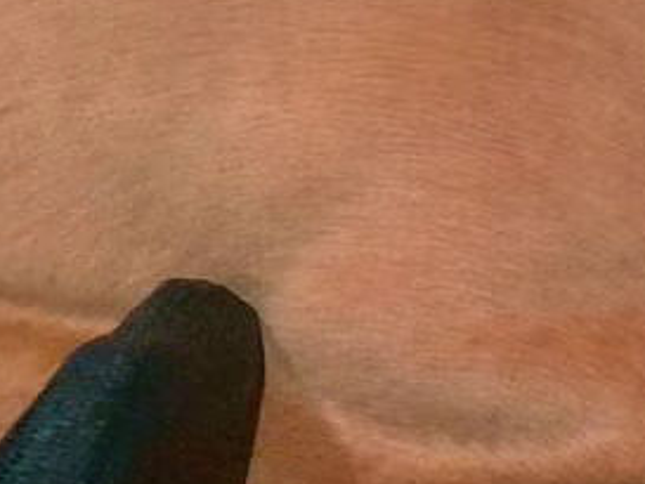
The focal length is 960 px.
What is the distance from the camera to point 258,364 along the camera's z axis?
101 millimetres

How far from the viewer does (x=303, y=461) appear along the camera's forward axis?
0.105 meters

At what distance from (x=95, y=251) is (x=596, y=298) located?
2.10 inches

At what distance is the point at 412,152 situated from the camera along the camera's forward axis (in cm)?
10.1

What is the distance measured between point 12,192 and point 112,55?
0.71 inches

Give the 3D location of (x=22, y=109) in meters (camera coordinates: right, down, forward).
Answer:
(-0.031, -0.014, 0.110)

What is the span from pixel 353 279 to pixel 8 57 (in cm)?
4.6

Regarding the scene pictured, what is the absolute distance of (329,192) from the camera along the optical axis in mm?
100

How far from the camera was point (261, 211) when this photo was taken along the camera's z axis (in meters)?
0.100

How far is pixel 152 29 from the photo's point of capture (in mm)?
106

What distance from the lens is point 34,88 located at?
11.0cm

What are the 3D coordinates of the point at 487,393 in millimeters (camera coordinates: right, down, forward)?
(17, 16, 98)

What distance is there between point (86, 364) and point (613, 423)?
0.052 meters

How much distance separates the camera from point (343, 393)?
0.330 ft

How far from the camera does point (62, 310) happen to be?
0.109 meters

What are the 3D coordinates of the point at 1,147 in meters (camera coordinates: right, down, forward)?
(-0.033, -0.010, 0.109)

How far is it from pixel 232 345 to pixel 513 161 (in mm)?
35

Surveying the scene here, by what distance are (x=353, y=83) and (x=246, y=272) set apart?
2.3cm
